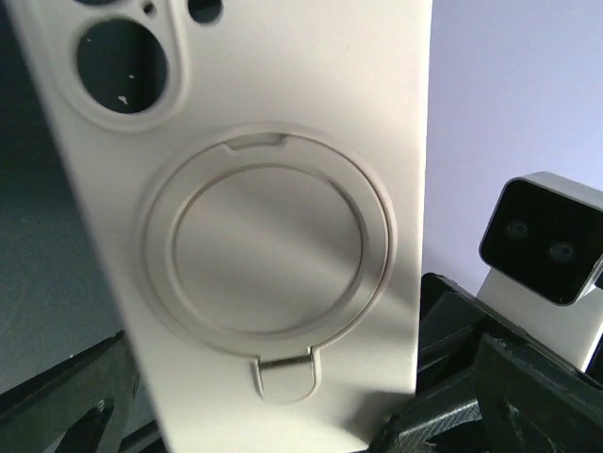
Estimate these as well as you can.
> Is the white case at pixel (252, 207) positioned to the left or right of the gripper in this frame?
Pretty sure it's left.
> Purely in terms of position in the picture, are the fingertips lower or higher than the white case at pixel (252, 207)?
The fingertips are lower in the picture.
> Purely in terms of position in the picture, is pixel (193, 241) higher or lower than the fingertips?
Pixel (193, 241) is higher in the picture.
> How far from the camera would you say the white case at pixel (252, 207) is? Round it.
Approximately 3 inches.
